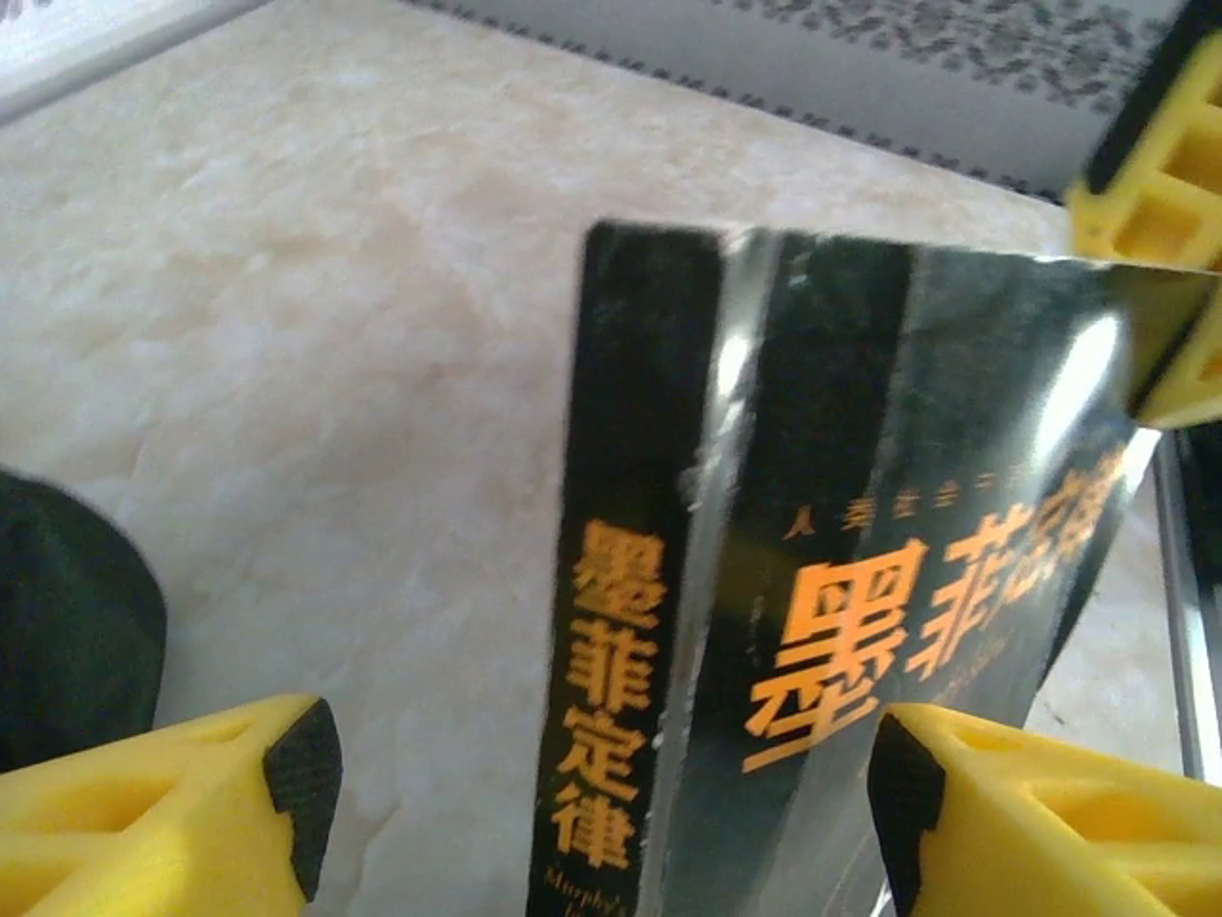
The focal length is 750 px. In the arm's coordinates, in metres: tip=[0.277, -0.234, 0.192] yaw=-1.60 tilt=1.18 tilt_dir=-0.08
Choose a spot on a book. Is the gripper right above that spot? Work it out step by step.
Book: pixel (854, 457)
Where the gripper would land: (604, 739)
Error right in the image ≈ 0.021 m
Error up in the image ≈ 0.014 m
Image right, in the arm's axes = (cos(yaw), sin(yaw)) = (cos(-1.60), sin(-1.60)) = (-0.029, -1.000)
Image up, in the arm's axes = (-sin(yaw), cos(yaw)) = (1.000, -0.029)
Move = error right · image right + error up · image up = 0.021 · (-0.029, -1.000) + 0.014 · (1.000, -0.029) = (0.013, -0.021) m
Goal = tip + move = (0.277, -0.234) + (0.013, -0.021) = (0.290, -0.255) m
Distance to move = √(0.013² + (-0.021)²) = 0.025 m
Lined up (within 0.02 m)? 0.025 ≥ 0.02, so no
